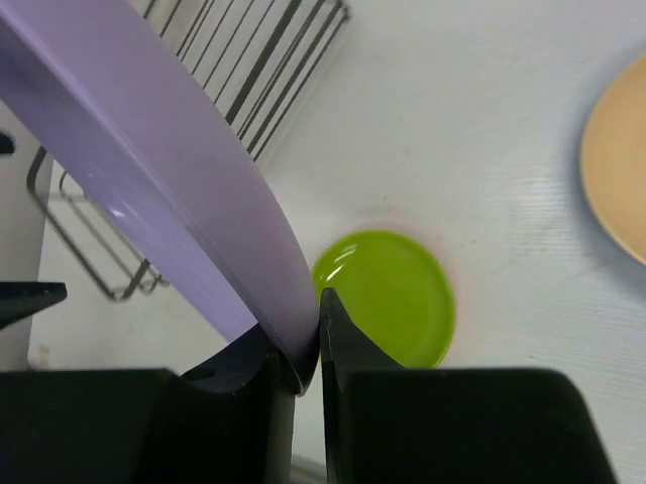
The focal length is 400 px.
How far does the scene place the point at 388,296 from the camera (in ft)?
1.24

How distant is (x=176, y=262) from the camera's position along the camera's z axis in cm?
20.6

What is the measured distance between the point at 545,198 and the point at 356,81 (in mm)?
221

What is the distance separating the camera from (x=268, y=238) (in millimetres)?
88

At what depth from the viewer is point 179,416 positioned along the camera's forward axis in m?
0.03

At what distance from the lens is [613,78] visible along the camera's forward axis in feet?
1.04

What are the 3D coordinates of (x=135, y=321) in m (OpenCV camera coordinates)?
(-0.258, 0.104, 0.541)

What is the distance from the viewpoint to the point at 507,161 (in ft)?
1.14

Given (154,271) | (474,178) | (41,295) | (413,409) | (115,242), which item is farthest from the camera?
(115,242)

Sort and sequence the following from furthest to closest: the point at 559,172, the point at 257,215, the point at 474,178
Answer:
the point at 474,178
the point at 559,172
the point at 257,215

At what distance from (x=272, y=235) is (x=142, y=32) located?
0.150 ft

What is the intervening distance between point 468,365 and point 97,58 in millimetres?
355

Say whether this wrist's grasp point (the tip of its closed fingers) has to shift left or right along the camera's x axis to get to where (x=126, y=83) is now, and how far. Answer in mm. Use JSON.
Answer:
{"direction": "left", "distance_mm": 28}

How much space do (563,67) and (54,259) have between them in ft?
2.39

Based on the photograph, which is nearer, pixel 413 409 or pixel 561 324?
pixel 413 409

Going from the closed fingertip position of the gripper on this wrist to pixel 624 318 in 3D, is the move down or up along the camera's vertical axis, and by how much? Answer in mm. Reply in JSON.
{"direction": "down", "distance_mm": 37}

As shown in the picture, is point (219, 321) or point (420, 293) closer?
point (219, 321)

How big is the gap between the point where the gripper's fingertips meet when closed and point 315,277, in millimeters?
258

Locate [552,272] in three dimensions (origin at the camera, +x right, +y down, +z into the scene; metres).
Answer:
(0.187, 0.023, 0.326)

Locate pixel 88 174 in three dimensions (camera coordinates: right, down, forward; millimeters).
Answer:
(-116, -34, 194)

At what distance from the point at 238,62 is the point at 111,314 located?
0.39 metres

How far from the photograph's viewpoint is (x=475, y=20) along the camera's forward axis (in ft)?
1.22

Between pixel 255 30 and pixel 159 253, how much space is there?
37.2cm

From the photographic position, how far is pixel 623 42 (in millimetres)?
317

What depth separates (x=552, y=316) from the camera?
12.72 inches

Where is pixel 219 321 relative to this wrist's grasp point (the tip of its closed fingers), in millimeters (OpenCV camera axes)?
(-50, 20, 58)

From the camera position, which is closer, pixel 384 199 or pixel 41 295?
pixel 41 295
